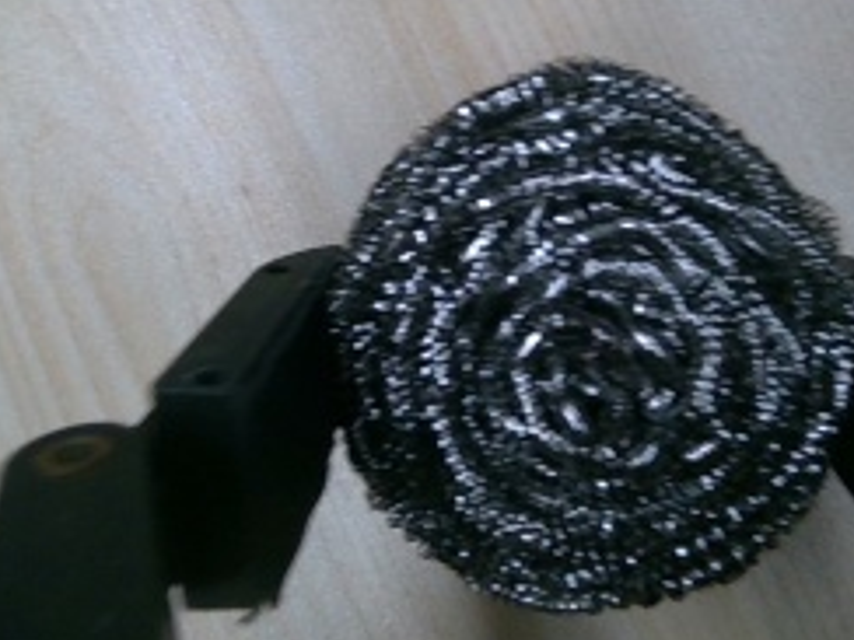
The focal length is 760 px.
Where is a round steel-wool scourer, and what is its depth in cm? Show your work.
Location: (600, 309)
Endpoints: (386, 169), (789, 527)
Size in pixels = sqrt((789 - 386)^2 + (527 - 169)^2) = 539 px
True size: about 4.8 cm
Distance from the camera = focal length * true size / size in pixels = 760 * 4.8 / 539 = 6.8 cm
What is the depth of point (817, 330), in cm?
6.4
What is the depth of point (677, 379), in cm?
6.3
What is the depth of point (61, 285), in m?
0.12
